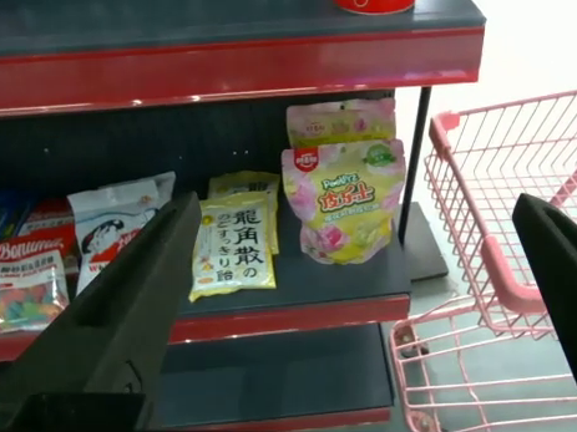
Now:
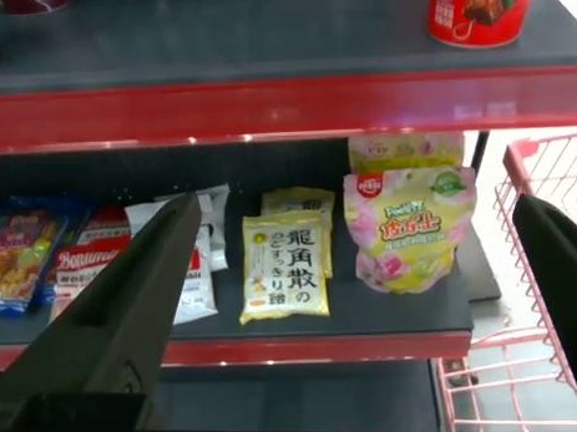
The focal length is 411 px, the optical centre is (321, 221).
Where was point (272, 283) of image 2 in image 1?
[219, 261]
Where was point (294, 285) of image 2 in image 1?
[241, 262]
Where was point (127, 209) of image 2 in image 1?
[70, 198]
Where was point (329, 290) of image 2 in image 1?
[276, 265]
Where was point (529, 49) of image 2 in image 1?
[420, 14]
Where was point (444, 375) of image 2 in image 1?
[395, 347]
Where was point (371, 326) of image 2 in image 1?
[317, 296]
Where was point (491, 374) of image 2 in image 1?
[439, 343]
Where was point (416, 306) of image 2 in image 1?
[359, 275]
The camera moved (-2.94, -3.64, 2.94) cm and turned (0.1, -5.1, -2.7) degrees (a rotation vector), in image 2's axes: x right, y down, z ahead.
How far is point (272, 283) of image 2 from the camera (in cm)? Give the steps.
In image 1: (219, 261)
Lens distortion: small
With the camera's turn undone = (219, 261) rotated by (-0.1, 5.1, 2.7) degrees = (255, 257)
Shift in y = 257 - 283 = -26 px
Pixels from centre = 257 - 221 = 36 px
Depth = (focal length * move down - pixels from centre * move ahead) / shift = (411 * (-3.64) - 36 * 2.94) / (-26) = (-1496.04 - 105.84) / (-26) = -1601.88 / (-26) = 61.6 cm
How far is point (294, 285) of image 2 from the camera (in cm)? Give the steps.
In image 1: (241, 262)
Lens distortion: small
With the camera's turn undone = (241, 262) rotated by (-0.1, 5.1, 2.7) degrees = (277, 259)
Shift in y = 259 - 285 = -26 px
Pixels from centre = 259 - 221 = 38 px
Depth = (focal length * move down - pixels from centre * move ahead) / shift = (411 * (-3.64) - 38 * 2.94) / (-26) = (-1496.04 - 111.72) / (-26) = -1607.76 / (-26) = 61.8 cm
